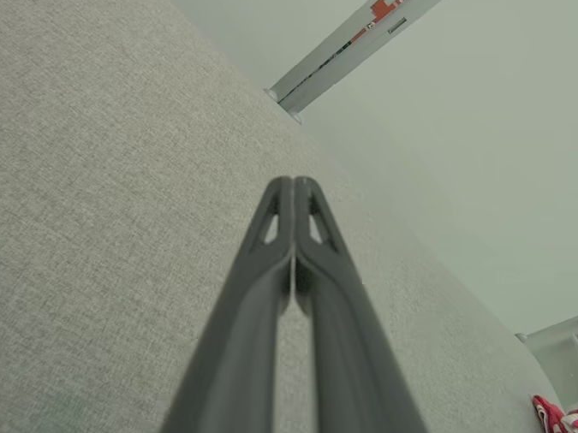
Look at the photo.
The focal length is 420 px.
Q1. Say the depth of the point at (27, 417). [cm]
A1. 15.3 cm.

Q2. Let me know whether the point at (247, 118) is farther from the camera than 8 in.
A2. Yep.

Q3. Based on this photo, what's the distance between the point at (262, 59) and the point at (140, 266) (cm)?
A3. 61.2 cm.

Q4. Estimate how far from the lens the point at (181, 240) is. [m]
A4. 0.237 m.

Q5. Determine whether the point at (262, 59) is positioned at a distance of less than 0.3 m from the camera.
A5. Nope.

